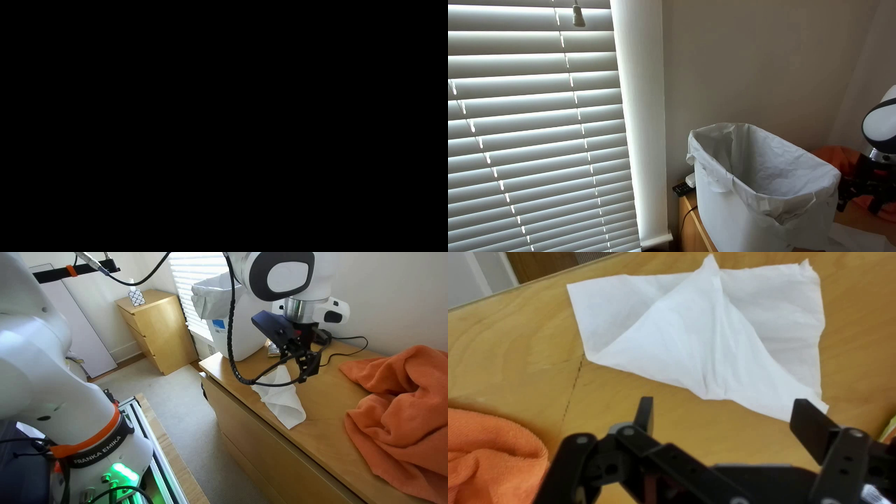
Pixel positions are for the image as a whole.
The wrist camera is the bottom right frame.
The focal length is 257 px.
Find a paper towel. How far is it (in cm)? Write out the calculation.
Pixel: (672, 343)
Edges: (578, 326), (818, 342)
Size in pixels = √((818 - 578)² + (342 - 326)²) = 241 px
Real size ≈ 21.3 cm
Distance from the camera = focal length · real size / size in pixels = 257 · 21.3 / 241 = 22.7 cm
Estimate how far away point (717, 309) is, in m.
0.216
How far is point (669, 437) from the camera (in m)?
0.256
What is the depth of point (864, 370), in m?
0.252
